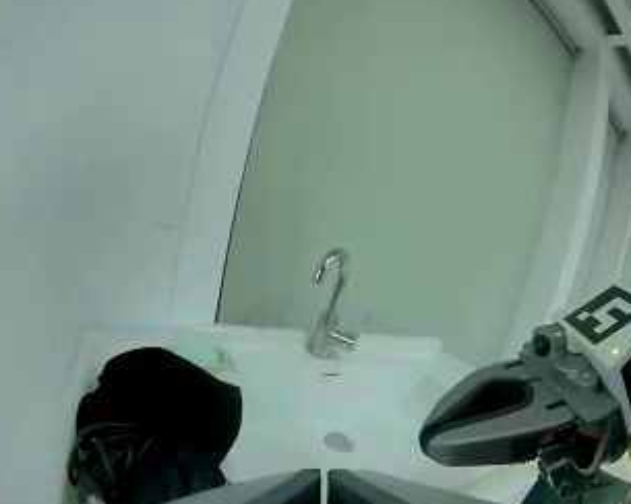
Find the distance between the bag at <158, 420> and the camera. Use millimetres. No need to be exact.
292 mm

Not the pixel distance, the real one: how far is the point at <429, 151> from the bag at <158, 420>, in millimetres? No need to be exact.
1062 mm

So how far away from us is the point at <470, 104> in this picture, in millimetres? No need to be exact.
1098 mm

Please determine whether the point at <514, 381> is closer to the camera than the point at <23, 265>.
Yes

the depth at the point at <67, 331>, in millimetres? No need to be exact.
499 mm

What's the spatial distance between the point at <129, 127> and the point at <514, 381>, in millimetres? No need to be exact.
671 mm

